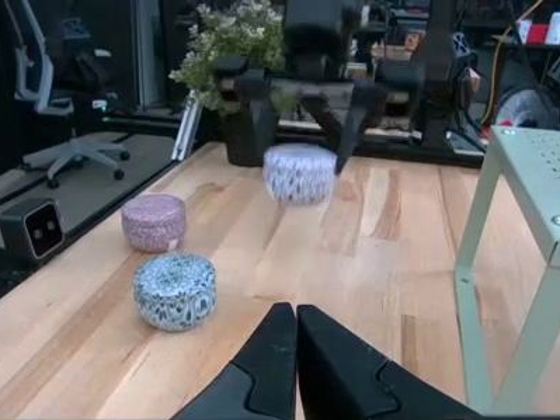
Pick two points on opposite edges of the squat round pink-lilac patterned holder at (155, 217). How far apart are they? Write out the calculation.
Real span ≈ 5.9 cm
Opposite edges: (122, 223), (185, 223)
Span in the image = 185 − 122 = 63 px
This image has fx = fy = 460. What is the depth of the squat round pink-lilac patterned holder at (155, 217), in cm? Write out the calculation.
Distance from the camera = focal length × real span ÷ span in the image = 460 × 5.9 ÷ 63 = 43.1 cm
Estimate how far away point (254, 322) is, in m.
0.361
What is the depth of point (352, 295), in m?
0.396
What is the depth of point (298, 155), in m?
0.379
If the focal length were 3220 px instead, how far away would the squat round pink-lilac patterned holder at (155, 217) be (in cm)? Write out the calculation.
Distance from the camera = focal length × real span ÷ span in the image = 3220 × 5.9 ÷ 63 = 301.6 cm
